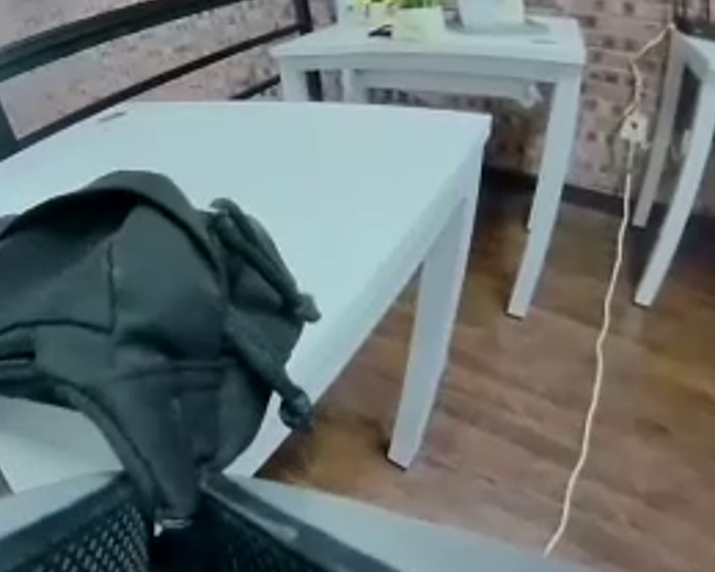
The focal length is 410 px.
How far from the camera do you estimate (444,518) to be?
35.48 inches

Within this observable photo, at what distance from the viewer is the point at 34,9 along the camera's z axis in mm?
2383

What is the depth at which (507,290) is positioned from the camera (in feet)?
4.691

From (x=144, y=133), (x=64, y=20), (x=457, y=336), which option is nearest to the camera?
(x=144, y=133)

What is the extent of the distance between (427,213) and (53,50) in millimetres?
976

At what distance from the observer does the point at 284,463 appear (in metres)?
0.969

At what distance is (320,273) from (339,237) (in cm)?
4.7

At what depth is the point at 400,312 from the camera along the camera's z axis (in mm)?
1359

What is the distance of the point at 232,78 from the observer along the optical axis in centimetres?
219.8

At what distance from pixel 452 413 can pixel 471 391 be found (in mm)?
88

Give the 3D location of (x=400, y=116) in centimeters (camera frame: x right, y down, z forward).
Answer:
(6.5, -22.0, 55.4)

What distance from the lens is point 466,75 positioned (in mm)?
1016

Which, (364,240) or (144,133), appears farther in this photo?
(144,133)

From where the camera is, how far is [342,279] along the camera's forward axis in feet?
0.972

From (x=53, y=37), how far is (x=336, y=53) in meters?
0.729

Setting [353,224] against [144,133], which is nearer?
[353,224]

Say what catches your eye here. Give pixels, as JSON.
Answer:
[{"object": "bag", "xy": [94, 298]}]

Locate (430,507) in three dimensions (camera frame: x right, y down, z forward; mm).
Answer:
(184, 478, 918)
